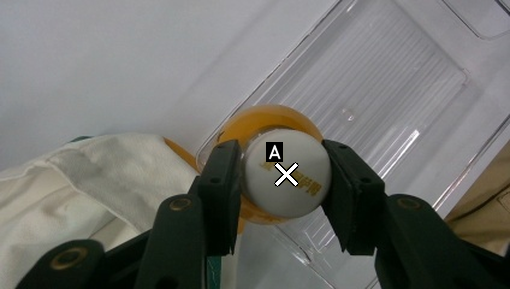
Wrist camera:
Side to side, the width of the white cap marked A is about 3.0 cm.
